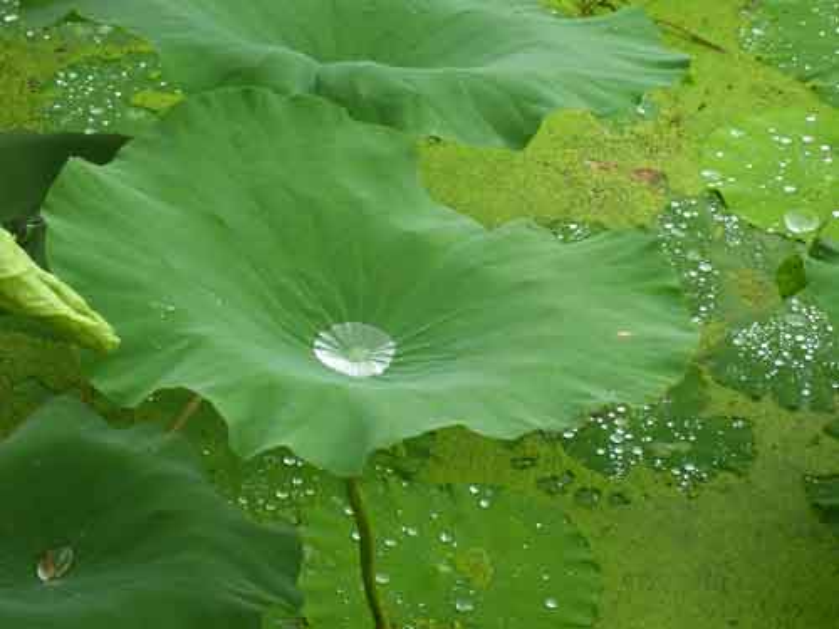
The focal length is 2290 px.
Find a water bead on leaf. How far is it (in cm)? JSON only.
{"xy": [354, 349], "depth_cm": 158.5}
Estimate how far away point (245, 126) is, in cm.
167.1
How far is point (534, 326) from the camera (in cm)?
158.6
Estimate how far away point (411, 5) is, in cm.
185.5
